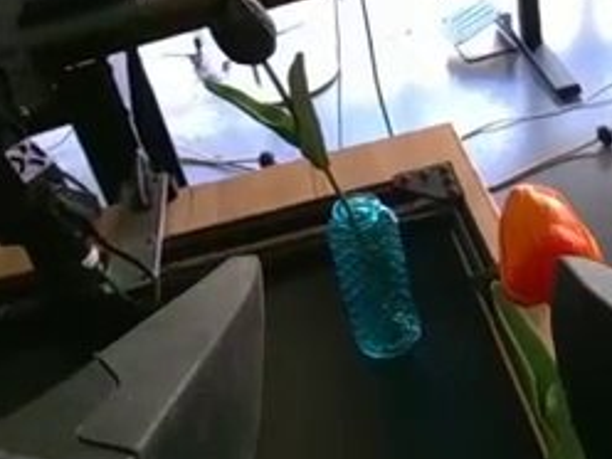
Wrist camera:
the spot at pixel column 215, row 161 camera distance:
103.8 inches
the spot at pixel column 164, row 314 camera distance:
3.4 inches
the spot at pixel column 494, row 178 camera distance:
89.5 inches
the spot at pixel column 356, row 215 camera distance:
23.2 inches
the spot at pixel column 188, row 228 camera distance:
32.7 inches
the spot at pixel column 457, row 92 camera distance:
106.3 inches
